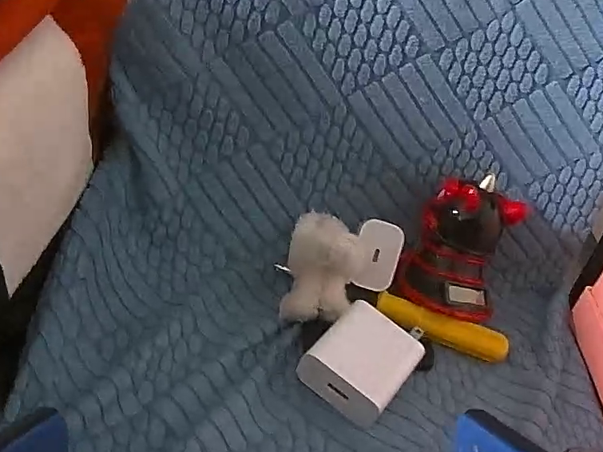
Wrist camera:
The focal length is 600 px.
If a robot told to pick up whichever of the white plush or the black-and-red figurine is on the right grabbed the wrong one, which did it grab?
[a] the black-and-red figurine [b] the white plush
[b]
If the black-and-red figurine is handed over to where the white plush sits, which way does it travel in the image, right or left?
[a] right [b] left
[b]
